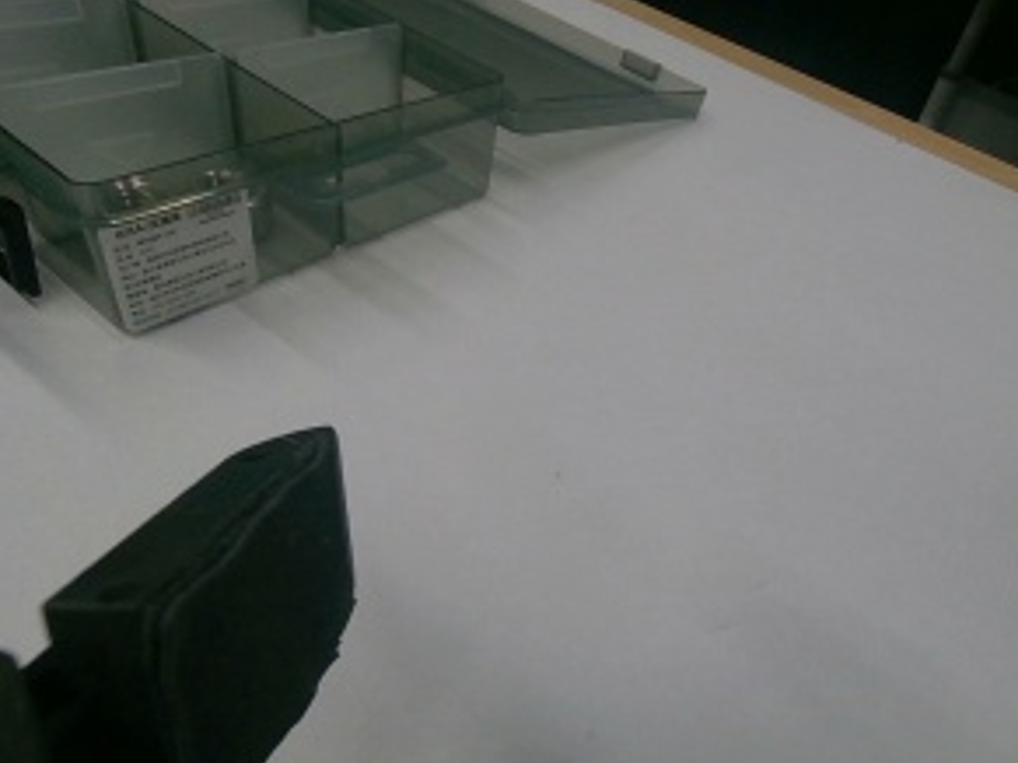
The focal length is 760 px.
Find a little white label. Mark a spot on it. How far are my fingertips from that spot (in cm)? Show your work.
Where the fingertips would meet: pixel (678, 453), depth ≈ 11.2 cm
Little white label: pixel (180, 253), depth ≈ 17.8 cm
Ahead = object depth - fingertip depth = 17.8 - 11.2 = 6.6 cm
Right of the fingertips ≈ -11.2 cm
Down from the fingertips ≈ -4.3 cm
Total distance = √(ahead² + right² + down²) = √(6.6² + (-11.2)² + (-4.3)²) = 13.7 cm
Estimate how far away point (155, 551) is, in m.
0.064
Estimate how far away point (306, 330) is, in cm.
19.7
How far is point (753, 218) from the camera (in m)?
0.296
